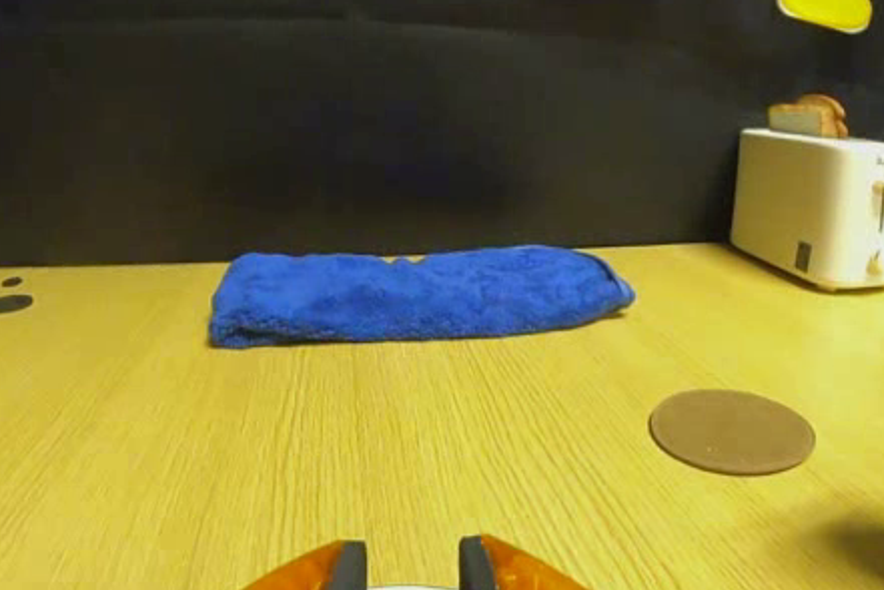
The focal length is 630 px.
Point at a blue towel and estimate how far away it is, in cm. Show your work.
Position in the image: (474, 291)
Edges: (214, 300), (629, 291)
Size in pixels = √((629 − 214)² + (300 − 291)²) = 415 px
Actual size ≈ 35.4 cm
Depth = focal length × actual size ÷ size in pixels = 630 × 35.4 ÷ 415 = 53.7 cm
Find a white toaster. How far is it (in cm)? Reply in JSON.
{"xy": [822, 211], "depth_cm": 54.3}
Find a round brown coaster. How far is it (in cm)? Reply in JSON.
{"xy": [732, 432], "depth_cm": 32.0}
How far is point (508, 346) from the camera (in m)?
0.47
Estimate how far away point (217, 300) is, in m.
0.52
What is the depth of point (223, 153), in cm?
60.1
